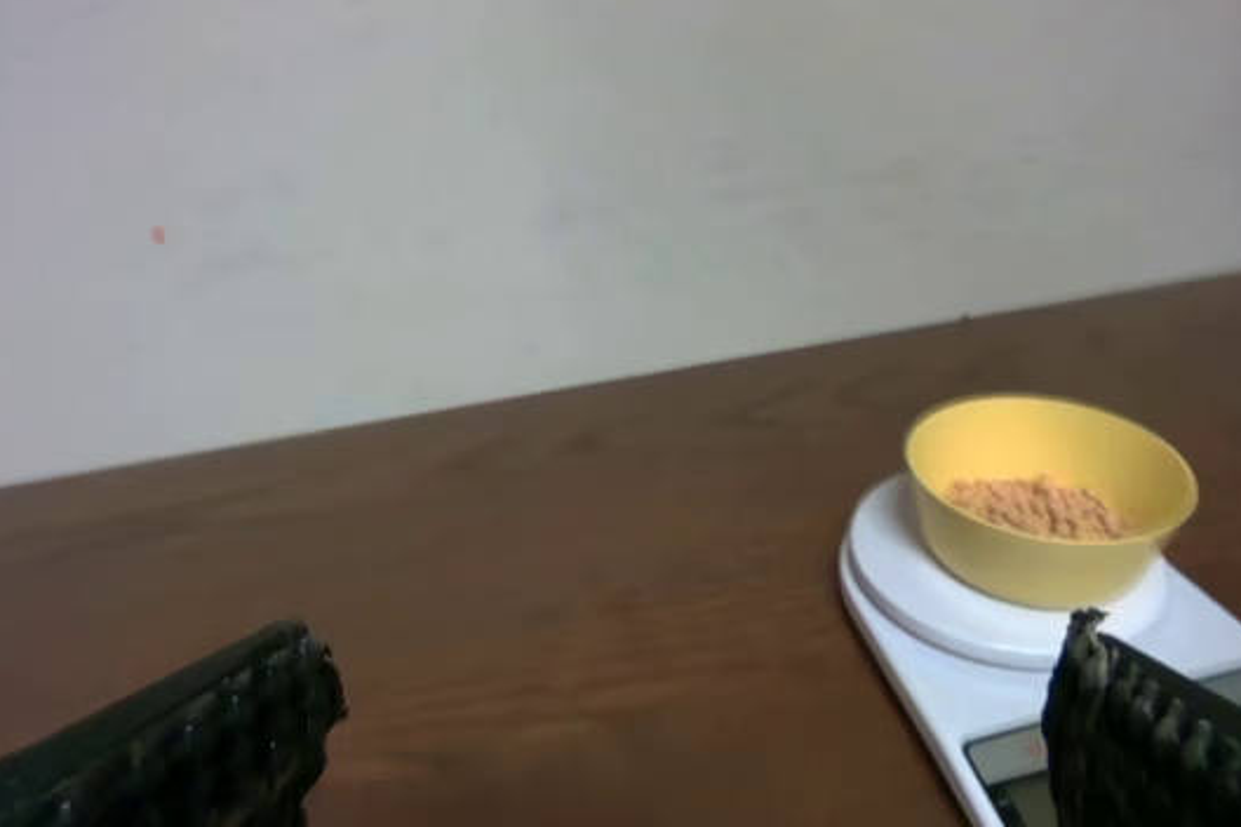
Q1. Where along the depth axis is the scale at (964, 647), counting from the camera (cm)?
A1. 31.3 centimeters.

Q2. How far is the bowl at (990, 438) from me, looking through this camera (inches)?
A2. 15.3 inches.

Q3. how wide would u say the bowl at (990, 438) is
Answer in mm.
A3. 109 millimeters.

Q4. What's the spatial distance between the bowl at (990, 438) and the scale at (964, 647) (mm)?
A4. 118 millimeters.

